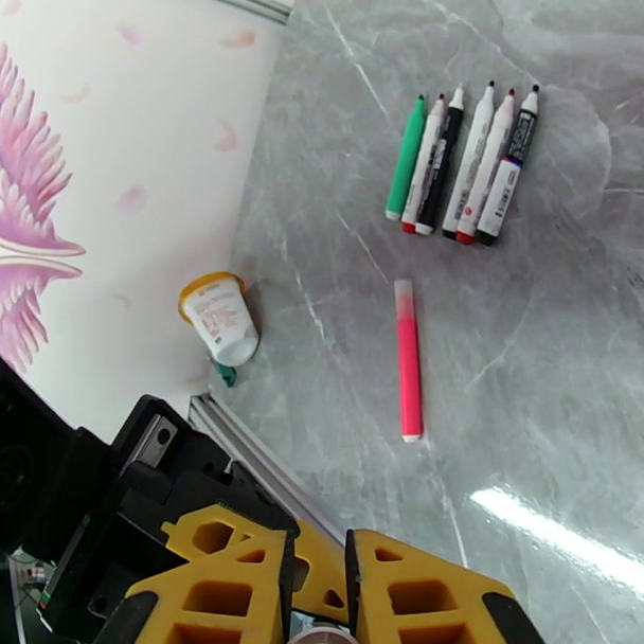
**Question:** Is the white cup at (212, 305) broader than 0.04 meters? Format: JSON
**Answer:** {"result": true}

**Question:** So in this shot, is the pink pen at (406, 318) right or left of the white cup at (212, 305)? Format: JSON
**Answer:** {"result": "right"}

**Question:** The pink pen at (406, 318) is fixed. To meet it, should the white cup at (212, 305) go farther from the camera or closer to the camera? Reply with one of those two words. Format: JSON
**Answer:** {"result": "closer"}

